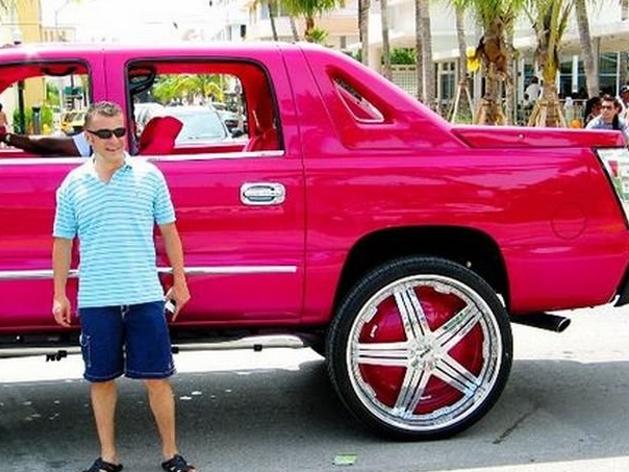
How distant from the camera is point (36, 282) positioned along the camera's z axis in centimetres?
479

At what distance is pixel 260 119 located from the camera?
572cm

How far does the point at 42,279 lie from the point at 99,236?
560mm

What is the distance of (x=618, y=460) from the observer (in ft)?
16.1

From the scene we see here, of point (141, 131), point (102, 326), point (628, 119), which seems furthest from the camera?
point (628, 119)

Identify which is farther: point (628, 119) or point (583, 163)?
point (628, 119)

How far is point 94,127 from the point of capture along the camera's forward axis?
436cm

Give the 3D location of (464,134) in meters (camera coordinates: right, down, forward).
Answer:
(0.75, -0.50, 5.11)

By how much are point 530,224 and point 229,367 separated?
246cm

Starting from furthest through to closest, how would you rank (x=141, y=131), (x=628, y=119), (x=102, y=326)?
(x=628, y=119) → (x=141, y=131) → (x=102, y=326)

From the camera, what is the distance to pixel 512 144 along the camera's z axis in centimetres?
514

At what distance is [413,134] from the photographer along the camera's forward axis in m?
5.10

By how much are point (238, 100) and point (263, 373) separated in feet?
5.71

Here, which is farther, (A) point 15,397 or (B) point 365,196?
(A) point 15,397

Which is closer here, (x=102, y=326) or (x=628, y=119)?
(x=102, y=326)

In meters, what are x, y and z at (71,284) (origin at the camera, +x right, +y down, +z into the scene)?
(-1.14, 0.23, 4.80)

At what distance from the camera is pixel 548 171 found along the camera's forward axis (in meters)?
5.13

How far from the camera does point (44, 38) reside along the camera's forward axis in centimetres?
5591

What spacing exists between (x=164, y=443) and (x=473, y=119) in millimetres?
17007

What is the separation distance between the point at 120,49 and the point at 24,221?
96 cm

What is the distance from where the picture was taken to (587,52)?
18.3 m

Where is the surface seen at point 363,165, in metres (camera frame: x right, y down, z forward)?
(0.24, -0.34, 4.99)

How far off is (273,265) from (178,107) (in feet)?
32.8
